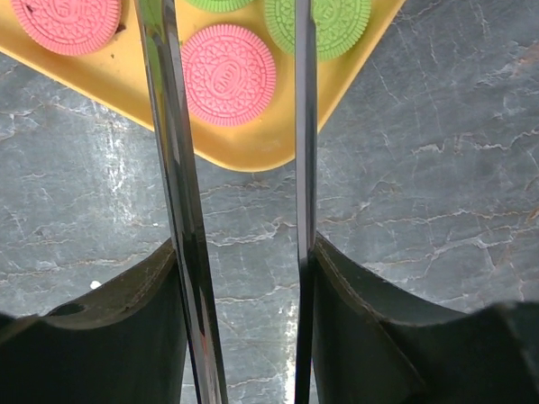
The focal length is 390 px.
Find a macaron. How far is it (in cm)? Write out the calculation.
Position in the image: (229, 62)
Edge pixels: (223, 24), (236, 125)
Apparent span = √((236 − 223)² + (125 − 24)²) = 102 px
Physical span ≈ 4.3 cm
Depth = focal length × physical span ÷ apparent span = 390 × 4.3 ÷ 102 = 16.4 cm
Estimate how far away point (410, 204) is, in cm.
20.8
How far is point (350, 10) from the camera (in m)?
0.159
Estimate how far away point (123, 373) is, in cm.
6.4
